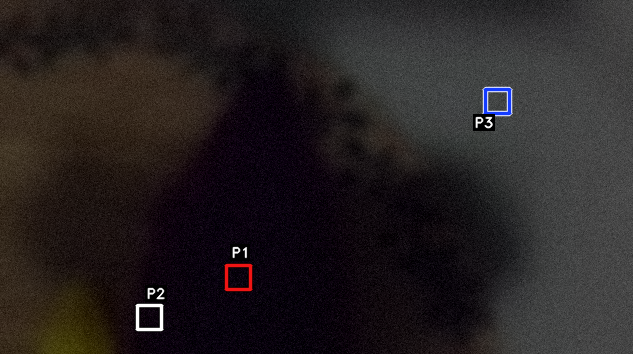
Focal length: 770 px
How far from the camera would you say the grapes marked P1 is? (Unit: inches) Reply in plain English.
It's 8.4 inches away.
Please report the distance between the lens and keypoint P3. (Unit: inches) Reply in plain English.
Its depth is about 9.8 inches.
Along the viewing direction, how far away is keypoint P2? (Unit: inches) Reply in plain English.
Maybe 8.5 inches.
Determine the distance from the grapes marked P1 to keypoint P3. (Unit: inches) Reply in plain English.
Estimated: 4.1 inches.
